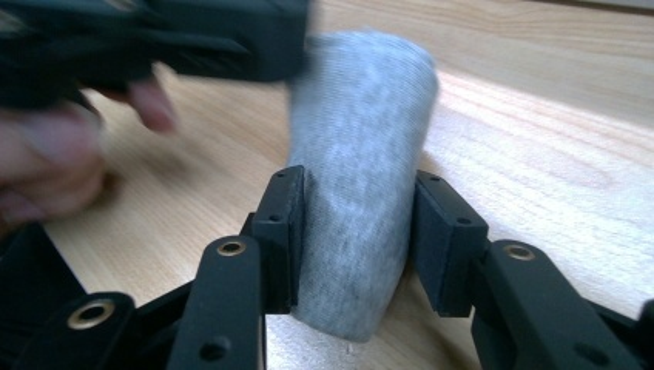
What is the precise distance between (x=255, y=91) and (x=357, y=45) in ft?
0.326

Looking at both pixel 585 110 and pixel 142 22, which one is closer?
pixel 142 22

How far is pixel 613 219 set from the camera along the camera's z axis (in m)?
0.093

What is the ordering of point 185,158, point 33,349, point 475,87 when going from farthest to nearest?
point 185,158
point 475,87
point 33,349

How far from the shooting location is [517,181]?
10.7 centimetres

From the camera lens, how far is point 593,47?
118 mm

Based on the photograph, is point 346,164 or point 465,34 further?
point 465,34

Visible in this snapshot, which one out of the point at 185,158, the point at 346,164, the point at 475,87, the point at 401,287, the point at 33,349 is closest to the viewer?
the point at 33,349

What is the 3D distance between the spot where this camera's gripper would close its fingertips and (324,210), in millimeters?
31

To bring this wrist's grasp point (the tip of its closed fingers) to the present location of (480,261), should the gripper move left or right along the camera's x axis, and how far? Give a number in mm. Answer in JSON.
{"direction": "right", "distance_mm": 23}

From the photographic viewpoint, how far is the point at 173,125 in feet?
0.425

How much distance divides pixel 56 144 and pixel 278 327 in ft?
0.282

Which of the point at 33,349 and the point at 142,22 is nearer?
the point at 33,349

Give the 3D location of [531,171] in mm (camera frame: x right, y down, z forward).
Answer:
(65, -4, 106)

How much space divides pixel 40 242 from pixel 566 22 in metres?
0.260

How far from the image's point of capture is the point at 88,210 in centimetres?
17.1

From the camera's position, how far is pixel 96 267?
0.151m

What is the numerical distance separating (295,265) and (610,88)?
11.7cm

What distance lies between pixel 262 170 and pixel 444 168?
0.074 m

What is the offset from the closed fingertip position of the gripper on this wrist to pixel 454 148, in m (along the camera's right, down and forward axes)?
(0.036, -0.019, 0.006)

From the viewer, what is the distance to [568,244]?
0.094 meters

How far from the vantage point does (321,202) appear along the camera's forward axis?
84 millimetres

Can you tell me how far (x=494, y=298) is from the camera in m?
0.060

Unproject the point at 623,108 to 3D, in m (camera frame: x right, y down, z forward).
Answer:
(0.094, -0.024, 0.105)

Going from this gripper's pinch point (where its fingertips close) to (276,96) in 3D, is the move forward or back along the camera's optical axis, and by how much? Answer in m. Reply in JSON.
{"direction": "forward", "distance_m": 0.050}

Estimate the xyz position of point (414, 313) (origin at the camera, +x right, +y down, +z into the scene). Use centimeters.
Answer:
(2.6, 3.9, 10.0)
